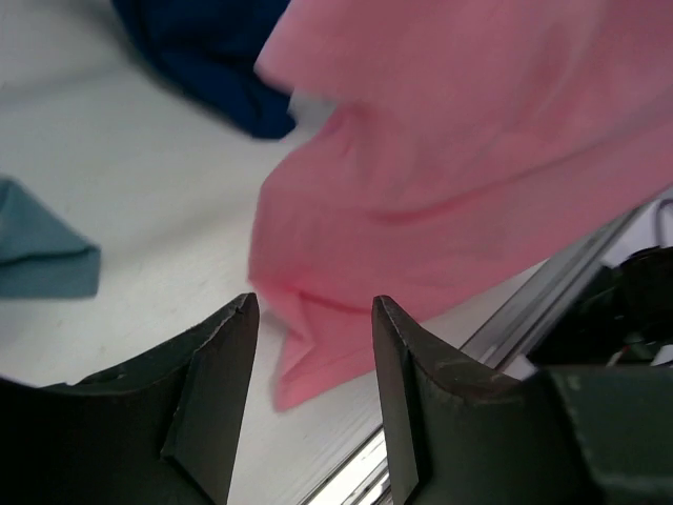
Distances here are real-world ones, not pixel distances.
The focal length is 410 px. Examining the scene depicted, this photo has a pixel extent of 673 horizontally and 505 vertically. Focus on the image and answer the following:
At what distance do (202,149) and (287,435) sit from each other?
323mm

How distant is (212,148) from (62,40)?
23.8 centimetres

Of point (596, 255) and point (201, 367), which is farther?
point (596, 255)

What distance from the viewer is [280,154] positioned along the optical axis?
50.3 centimetres

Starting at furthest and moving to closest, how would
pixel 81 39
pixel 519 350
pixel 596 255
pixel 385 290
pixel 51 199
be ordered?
pixel 596 255 → pixel 81 39 → pixel 519 350 → pixel 51 199 → pixel 385 290

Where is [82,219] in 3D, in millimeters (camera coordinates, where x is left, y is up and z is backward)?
(244, 37, -405)

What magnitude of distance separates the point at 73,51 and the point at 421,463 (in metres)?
0.611

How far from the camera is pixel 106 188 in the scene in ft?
1.398

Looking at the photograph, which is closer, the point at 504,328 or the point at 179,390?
the point at 179,390

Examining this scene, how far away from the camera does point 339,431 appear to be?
372mm

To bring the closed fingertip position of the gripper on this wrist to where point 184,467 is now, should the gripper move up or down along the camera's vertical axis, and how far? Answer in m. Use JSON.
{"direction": "down", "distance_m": 0.023}

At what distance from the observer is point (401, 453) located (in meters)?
0.087

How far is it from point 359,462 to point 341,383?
0.229 feet

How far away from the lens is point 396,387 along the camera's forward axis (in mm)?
90

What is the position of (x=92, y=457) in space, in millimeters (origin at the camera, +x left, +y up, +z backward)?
(31, -26, -54)

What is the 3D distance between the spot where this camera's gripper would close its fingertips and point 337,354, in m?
0.263

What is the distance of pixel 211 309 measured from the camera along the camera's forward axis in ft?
1.299

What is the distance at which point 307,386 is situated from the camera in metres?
0.381

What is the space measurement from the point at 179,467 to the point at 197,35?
0.499 m

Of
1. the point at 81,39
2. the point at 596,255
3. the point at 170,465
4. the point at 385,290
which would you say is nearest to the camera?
the point at 170,465

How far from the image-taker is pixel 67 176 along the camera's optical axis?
16.61 inches

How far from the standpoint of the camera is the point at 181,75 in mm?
479

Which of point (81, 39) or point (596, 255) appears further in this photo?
point (596, 255)

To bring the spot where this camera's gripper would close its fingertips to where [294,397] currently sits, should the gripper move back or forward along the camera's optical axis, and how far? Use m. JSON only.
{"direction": "forward", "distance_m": 0.225}

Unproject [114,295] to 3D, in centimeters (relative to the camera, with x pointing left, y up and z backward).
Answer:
(19.8, -3.6, -37.9)

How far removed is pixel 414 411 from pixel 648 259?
1.397 feet

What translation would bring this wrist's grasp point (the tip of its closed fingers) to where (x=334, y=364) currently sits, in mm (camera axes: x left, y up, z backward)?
(-11, -87, -247)
